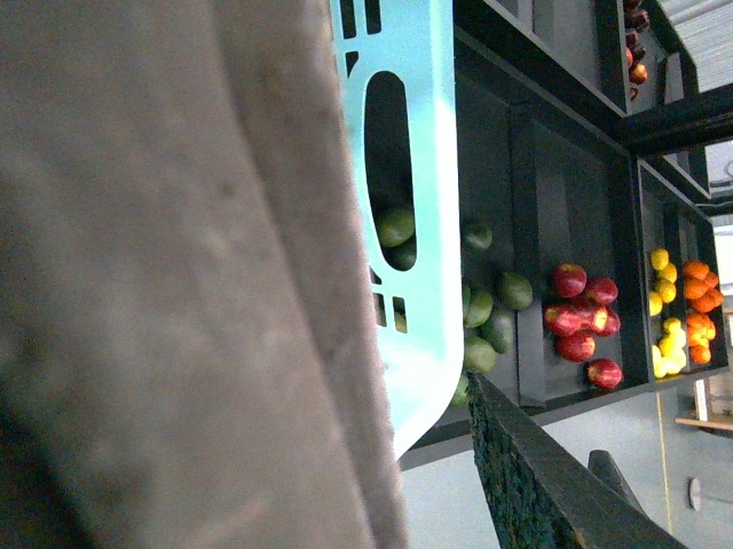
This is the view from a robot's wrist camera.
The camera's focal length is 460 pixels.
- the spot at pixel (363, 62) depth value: 22.6 cm
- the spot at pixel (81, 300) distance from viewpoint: 6.0 cm
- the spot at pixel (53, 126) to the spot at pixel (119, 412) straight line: 3.9 cm
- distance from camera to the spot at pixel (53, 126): 6.0 cm
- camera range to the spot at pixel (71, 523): 6.3 cm
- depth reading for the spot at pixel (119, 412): 6.2 cm
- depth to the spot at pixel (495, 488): 8.4 cm
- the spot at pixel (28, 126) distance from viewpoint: 5.9 cm
